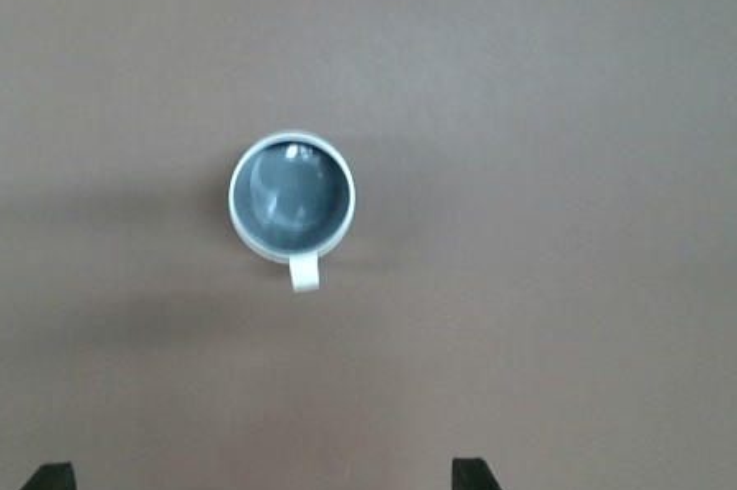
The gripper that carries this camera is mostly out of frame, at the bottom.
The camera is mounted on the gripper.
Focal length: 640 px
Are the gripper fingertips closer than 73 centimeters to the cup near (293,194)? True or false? true
